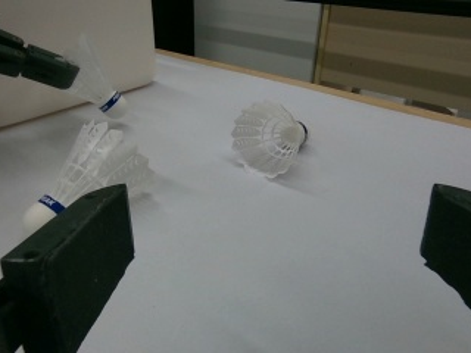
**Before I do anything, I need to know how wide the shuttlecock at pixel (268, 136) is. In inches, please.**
2.4 in

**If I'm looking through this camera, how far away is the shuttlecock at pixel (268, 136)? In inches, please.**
10.7 in

